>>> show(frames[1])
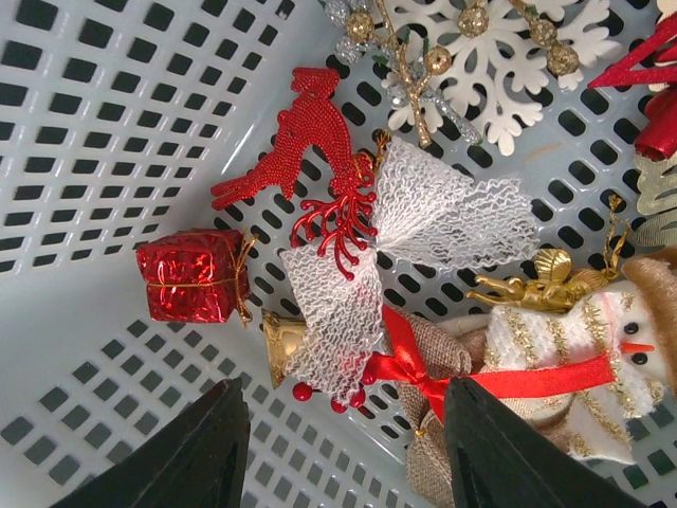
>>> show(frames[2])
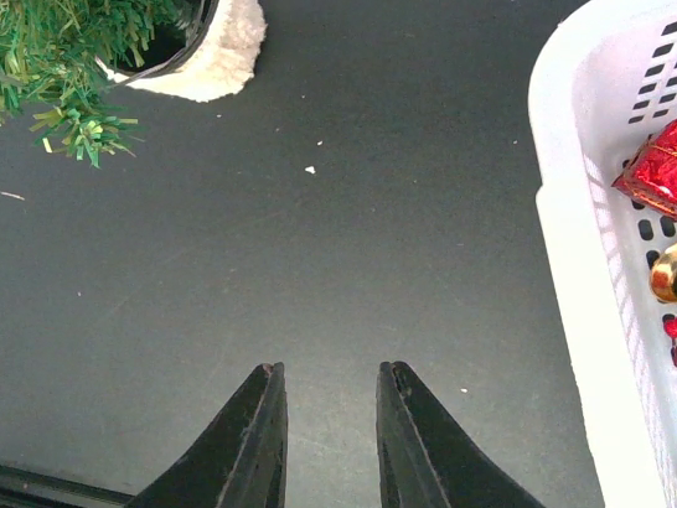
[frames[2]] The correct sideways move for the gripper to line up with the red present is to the right.
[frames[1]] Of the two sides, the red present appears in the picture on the left.
